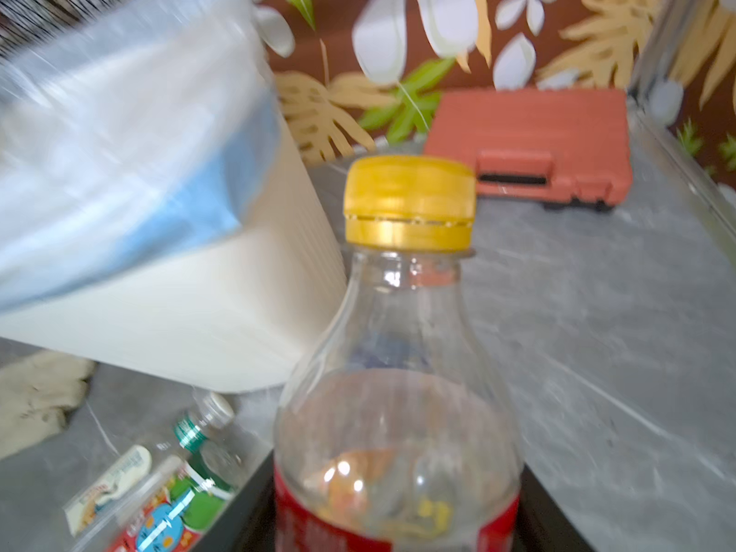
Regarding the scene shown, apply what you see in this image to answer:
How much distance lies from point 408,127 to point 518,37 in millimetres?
210

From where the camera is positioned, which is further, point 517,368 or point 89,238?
point 517,368

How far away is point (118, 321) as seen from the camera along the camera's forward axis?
0.211m

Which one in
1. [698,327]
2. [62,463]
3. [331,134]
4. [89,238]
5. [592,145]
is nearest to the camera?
[89,238]

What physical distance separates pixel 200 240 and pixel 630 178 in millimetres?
441

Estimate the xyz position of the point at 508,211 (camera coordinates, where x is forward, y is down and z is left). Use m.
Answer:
(0.430, -0.086, -0.202)

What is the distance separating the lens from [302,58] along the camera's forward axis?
18.92 inches

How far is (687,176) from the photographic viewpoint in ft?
1.329

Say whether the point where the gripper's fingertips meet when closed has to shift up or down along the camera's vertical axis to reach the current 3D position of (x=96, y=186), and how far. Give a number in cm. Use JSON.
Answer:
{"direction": "up", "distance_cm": 8.2}

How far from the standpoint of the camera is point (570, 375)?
1.027ft

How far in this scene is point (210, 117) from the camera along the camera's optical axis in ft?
0.482

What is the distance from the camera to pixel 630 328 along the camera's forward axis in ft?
1.043

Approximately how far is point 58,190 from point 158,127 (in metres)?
0.041

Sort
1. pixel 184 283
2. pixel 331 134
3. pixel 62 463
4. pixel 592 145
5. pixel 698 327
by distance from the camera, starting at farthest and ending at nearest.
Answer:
pixel 331 134 → pixel 62 463 → pixel 592 145 → pixel 698 327 → pixel 184 283

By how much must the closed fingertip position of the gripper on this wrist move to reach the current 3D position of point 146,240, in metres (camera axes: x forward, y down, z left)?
(0.049, -0.065, 0.102)

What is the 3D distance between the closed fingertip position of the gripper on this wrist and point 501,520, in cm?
4.0

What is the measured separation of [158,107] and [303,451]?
5.54 inches

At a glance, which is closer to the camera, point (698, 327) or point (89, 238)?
point (89, 238)

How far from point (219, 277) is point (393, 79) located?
45.3 centimetres

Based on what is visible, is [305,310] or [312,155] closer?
[305,310]

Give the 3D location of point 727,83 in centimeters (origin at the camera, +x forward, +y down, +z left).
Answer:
(38.0, -24.0, -48.1)

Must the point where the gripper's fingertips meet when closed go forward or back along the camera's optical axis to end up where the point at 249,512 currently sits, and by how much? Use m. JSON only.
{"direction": "back", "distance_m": 0.028}

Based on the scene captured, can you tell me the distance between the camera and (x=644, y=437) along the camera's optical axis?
272 mm

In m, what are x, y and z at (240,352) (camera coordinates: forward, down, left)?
(0.285, 0.064, 0.112)

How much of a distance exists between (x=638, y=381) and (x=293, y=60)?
593mm

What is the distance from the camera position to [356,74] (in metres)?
0.498

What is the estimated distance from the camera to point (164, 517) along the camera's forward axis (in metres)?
0.295
